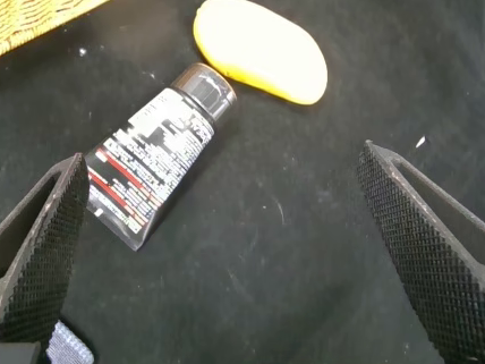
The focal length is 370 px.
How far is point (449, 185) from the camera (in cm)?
34.5
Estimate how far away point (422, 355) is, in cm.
28.2
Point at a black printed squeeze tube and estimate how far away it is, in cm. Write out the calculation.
Pixel: (141, 161)
Endpoints: (102, 220), (203, 64)
Apparent size = sqrt((203 - 102)**2 + (220 - 64)**2) = 186 px
Actual size ~ 13.0 cm
Distance = focal length * actual size / apparent size = 370 * 13.0 / 186 = 25.9 cm
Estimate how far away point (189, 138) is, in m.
0.251
